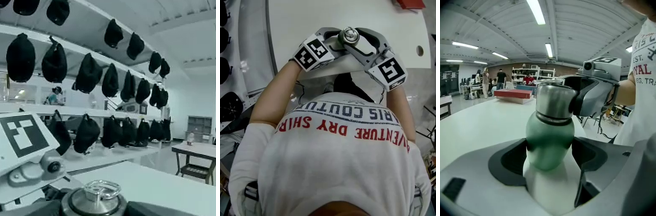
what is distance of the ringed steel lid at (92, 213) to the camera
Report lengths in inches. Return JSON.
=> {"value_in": 3.0}
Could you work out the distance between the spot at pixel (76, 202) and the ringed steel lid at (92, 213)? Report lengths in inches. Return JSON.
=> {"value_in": 0.6}
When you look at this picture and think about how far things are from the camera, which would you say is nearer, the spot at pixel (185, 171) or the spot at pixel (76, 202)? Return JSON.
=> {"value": "spot at pixel (76, 202)"}
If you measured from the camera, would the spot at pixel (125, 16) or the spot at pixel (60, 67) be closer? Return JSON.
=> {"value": "spot at pixel (60, 67)"}
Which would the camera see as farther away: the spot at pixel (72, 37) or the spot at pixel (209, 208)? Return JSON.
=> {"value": "spot at pixel (72, 37)"}
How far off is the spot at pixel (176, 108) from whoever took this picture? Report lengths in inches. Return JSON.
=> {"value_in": 183.9}
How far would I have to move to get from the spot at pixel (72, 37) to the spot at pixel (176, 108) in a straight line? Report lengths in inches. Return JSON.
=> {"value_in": 173.6}
